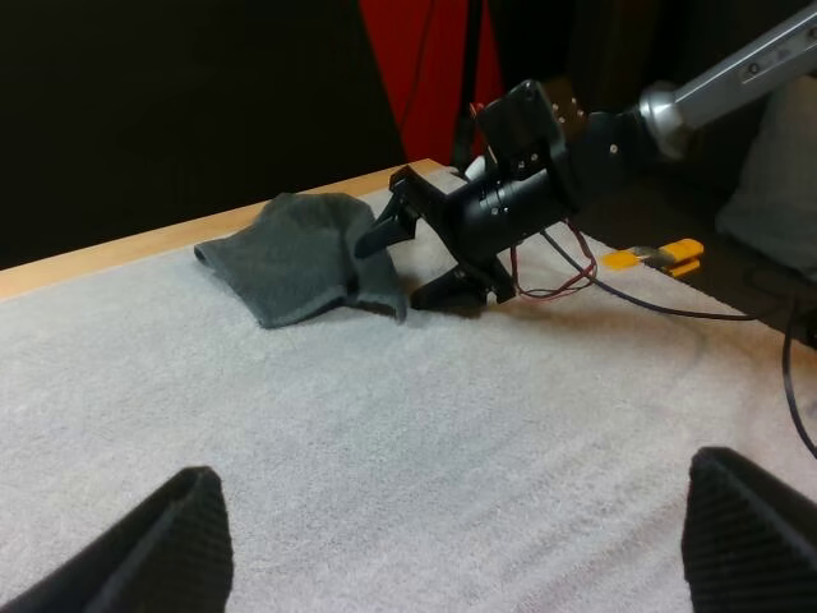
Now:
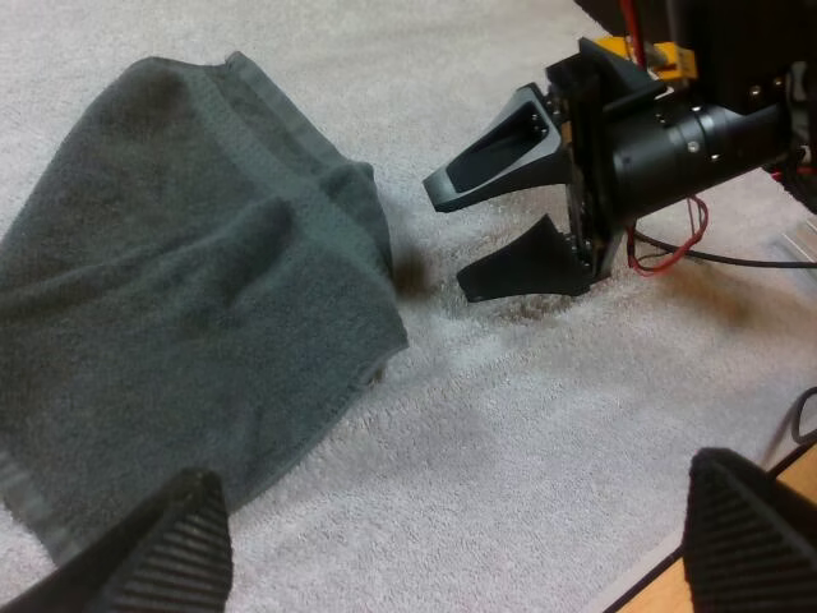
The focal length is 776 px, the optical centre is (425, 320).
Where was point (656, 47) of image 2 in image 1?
[662, 250]
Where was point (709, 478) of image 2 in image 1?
on the gripper
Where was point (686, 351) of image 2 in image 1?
hidden
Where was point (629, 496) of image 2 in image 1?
out of view
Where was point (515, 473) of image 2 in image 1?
out of view
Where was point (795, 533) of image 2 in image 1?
on the gripper
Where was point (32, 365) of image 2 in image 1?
out of view
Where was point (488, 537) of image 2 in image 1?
out of view
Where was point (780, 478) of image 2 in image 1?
out of view
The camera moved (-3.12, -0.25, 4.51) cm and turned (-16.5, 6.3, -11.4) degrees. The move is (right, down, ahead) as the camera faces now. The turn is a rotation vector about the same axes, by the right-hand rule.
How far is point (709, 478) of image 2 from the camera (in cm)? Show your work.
In image 1: it moves with the camera, so can't triangulate
Depth by eye ≈ 9.2 cm
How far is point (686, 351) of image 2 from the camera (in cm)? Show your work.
In image 1: hidden, so can't triangulate
Depth by eye ≈ 51.4 cm
